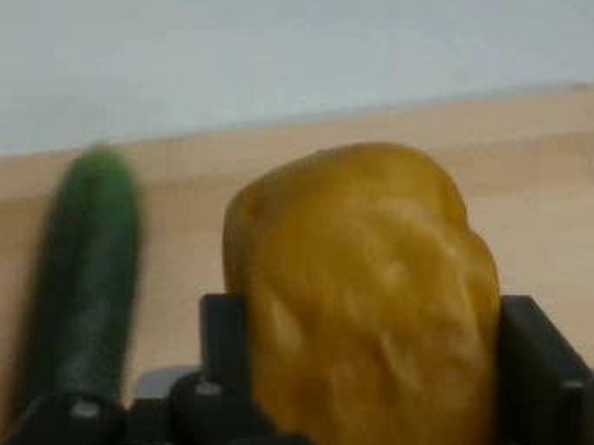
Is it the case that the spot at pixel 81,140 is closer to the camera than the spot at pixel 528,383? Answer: No.
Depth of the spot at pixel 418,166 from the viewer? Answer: Around 186 millimetres.
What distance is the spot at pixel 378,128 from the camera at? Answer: Somewhere near 444 millimetres.
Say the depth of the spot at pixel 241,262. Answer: Roughly 178 millimetres from the viewpoint.
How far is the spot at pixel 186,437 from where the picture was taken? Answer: It's roughly 128 millimetres from the lens.
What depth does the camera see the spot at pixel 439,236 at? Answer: 174 millimetres from the camera.
